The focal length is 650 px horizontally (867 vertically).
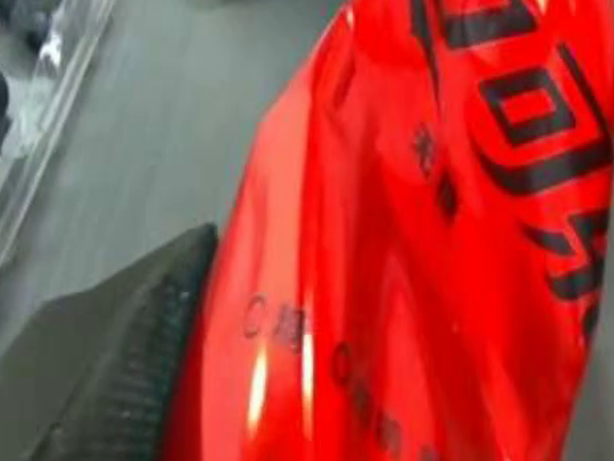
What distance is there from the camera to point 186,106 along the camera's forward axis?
0.612ft

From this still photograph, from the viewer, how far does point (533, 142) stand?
0.357ft

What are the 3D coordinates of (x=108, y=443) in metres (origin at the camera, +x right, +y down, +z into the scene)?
(-0.025, 0.021, 0.089)

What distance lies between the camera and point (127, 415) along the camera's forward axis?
0.09 metres

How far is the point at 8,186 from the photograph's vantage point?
16.0 cm

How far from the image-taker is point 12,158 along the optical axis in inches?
6.33

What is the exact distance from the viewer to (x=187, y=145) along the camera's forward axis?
0.588 ft

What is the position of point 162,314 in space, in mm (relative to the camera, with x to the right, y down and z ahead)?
(-21, 9, 102)

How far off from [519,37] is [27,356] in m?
0.09

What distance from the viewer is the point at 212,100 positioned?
0.616 feet

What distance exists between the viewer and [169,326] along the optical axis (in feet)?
0.34
